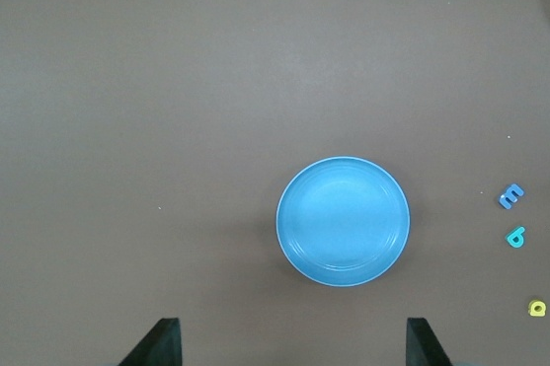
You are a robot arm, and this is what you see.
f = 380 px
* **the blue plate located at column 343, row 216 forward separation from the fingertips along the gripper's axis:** 0.42 metres
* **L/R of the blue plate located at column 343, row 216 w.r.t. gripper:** right
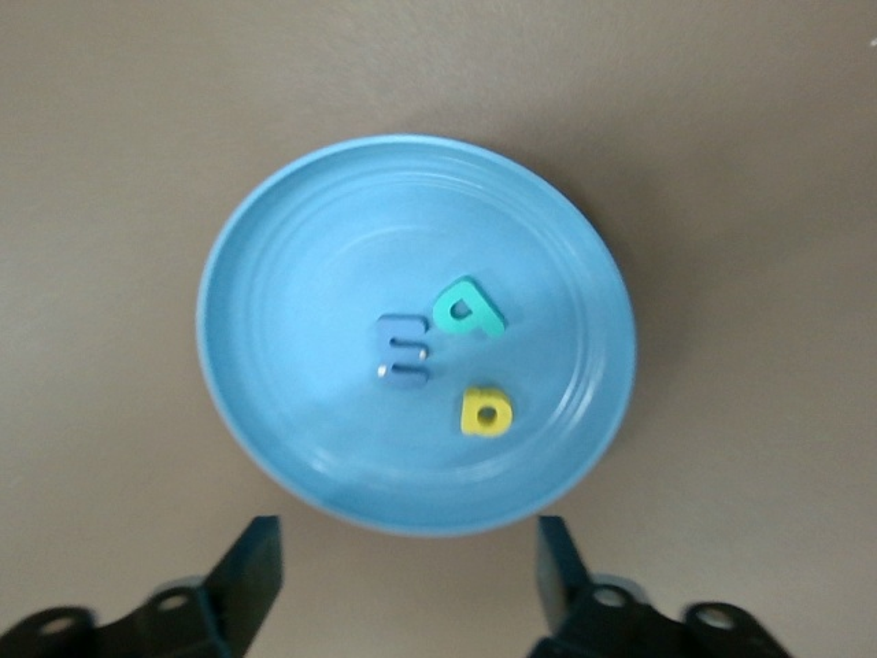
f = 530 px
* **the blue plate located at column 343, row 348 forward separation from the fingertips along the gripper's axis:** 0.10 metres
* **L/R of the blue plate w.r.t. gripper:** left
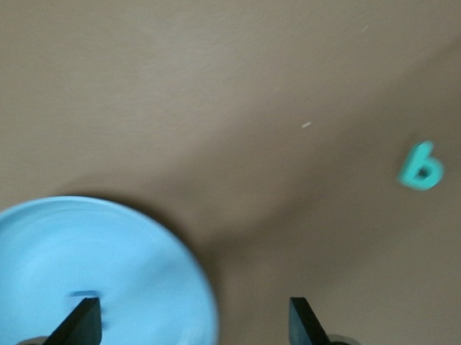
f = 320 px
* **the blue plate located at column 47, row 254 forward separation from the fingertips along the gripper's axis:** 0.08 metres
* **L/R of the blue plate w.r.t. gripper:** left
